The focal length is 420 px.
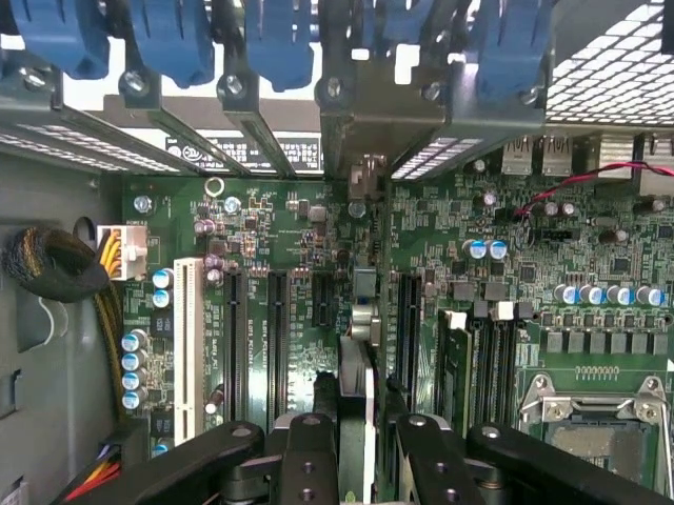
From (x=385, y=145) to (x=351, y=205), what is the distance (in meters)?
0.076

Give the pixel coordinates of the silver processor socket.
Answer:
(600,421)

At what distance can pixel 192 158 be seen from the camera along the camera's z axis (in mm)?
151

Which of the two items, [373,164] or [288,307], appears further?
[288,307]

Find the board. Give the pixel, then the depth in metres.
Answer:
(294, 275), 0.196 metres

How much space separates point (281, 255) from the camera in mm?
195

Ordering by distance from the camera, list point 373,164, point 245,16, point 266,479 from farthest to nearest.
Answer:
point 373,164
point 266,479
point 245,16

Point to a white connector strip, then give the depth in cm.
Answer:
[187,346], 18.7 cm

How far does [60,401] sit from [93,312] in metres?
0.039

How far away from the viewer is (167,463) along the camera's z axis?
8.5 centimetres

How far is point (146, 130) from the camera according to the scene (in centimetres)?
11.1

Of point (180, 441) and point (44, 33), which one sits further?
point (180, 441)

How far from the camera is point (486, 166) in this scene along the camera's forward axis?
189 millimetres

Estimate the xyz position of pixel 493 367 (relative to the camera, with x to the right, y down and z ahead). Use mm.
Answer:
(76, 53, 199)

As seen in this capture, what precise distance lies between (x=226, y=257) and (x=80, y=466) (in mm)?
108

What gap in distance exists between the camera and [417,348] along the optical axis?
0.196m

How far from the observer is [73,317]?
16.9 centimetres

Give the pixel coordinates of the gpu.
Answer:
(356, 367)

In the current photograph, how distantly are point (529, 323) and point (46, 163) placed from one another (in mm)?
215

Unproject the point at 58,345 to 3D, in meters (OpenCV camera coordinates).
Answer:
(-0.109, 0.035, 0.161)

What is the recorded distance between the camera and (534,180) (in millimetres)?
194
